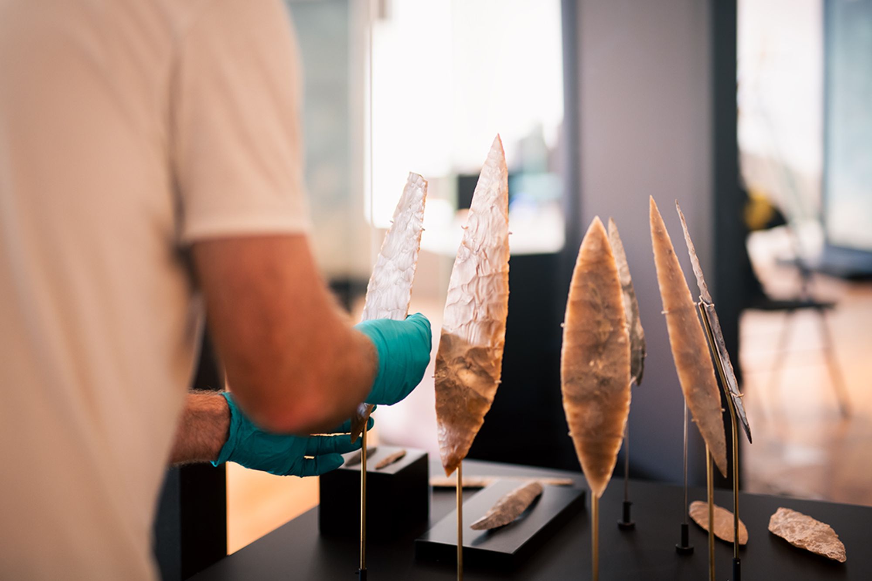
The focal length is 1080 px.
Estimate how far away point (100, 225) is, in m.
0.865
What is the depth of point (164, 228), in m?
0.897
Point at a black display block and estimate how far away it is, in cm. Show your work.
Pixel: (502, 537)
Edges: (415, 555), (582, 502)
Size in the image = √((582 − 415)² + (555 − 502)²) = 175 px
Actual size ≈ 21.2 cm
Depth = focal length × actual size ÷ size in the image = 1080 × 21.2 ÷ 175 = 130.8 cm
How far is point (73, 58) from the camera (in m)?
0.865
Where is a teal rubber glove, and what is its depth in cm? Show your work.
Pixel: (283, 447)
Edges: (224, 442), (356, 449)
Size in the image = √((356 − 224)² + (449 − 442)²) = 132 px
Actual size ≈ 15.7 cm
Depth = focal length × actual size ÷ size in the image = 1080 × 15.7 ÷ 132 = 128.5 cm
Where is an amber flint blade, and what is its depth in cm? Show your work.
Pixel: (594, 358)
Edges: (594, 220), (597, 497)
Size in the image = √((597 − 594)² + (497 − 220)²) = 277 px
Actual size ≈ 27.0 cm
Depth = focal length × actual size ÷ size in the image = 1080 × 27.0 ÷ 277 = 105.3 cm
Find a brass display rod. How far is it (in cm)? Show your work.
Pixel: (685, 525)
Edges: (683, 553), (685, 399)
Size in the image = √((685 − 683)² + (553 − 399)²) = 154 px
Actual size ≈ 18.6 cm
Depth = focal length × actual size ÷ size in the image = 1080 × 18.6 ÷ 154 = 130.4 cm
